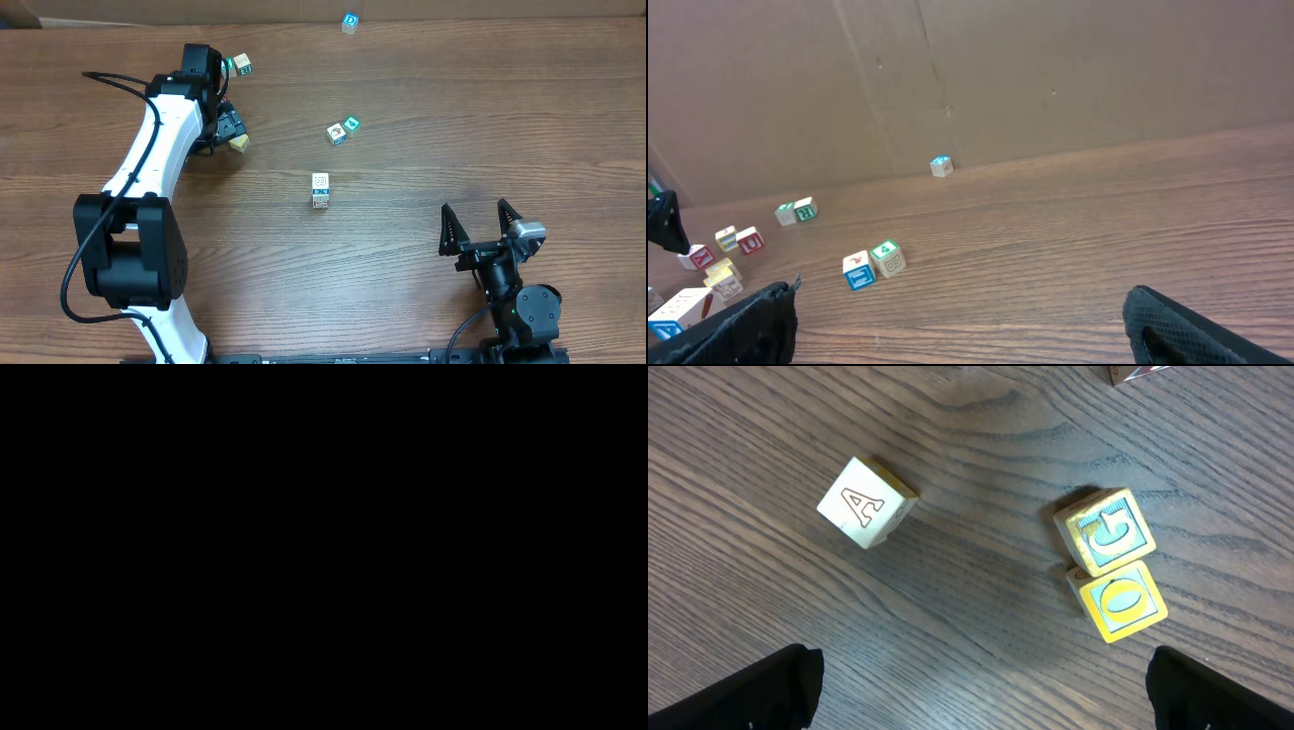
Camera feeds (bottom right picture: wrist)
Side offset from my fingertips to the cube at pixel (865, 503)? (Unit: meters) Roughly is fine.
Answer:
Roughly 0.05 m to the left.
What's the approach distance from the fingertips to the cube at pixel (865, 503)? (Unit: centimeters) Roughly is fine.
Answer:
Approx. 7 cm.
